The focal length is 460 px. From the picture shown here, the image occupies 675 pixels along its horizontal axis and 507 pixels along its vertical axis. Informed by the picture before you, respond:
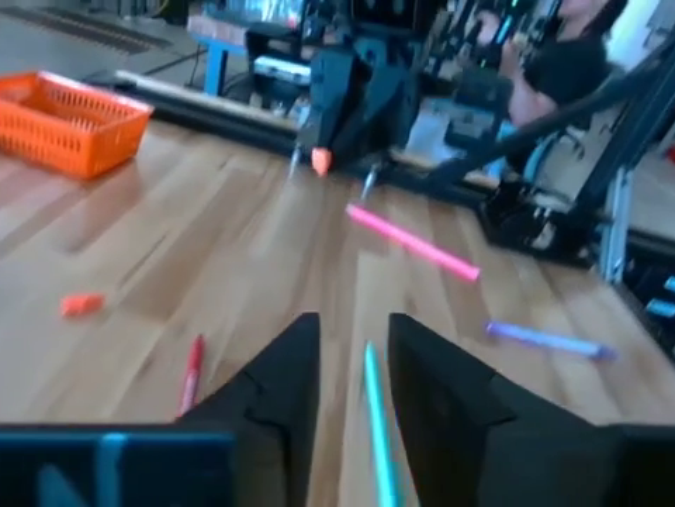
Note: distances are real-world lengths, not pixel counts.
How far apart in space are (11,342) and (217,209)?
0.239m

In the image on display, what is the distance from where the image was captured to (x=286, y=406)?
0.205 ft

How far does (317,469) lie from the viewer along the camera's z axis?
10.12 inches

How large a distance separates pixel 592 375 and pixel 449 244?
0.206m

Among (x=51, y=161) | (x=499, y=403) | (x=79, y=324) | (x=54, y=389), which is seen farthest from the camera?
(x=51, y=161)

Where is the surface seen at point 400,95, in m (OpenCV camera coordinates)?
(0.045, -0.115, 0.334)

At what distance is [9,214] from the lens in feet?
1.217

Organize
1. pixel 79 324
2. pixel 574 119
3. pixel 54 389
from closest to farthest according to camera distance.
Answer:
pixel 54 389
pixel 79 324
pixel 574 119

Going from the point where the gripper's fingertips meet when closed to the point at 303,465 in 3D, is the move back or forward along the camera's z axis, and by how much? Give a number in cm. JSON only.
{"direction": "back", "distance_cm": 4.3}

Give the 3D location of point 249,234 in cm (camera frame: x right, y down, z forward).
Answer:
(-8.7, -1.9, 44.7)

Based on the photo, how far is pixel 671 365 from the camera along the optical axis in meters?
0.454

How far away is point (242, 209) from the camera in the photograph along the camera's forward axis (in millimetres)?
488

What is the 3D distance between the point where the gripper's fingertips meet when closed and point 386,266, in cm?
35.9

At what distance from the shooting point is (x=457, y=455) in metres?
0.066

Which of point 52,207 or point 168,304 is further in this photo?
point 52,207

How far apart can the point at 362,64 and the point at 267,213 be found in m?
0.203

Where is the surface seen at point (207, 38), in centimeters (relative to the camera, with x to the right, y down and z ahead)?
(-44.5, -73.3, 153.9)

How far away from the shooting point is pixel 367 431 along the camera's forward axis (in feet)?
0.949

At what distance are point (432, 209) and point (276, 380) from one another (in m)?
0.580

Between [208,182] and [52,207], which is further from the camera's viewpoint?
[208,182]

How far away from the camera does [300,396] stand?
6.6 centimetres

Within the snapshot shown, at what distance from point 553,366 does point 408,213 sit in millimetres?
263

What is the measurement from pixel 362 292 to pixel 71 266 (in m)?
0.240

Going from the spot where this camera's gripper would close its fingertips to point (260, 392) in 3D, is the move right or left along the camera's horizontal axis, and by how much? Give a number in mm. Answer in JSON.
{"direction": "left", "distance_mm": 17}

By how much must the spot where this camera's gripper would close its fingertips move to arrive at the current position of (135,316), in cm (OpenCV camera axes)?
(-14.9, 2.4, 20.7)

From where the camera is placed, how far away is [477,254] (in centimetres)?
54.6

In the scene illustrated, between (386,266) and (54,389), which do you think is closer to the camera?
(54,389)
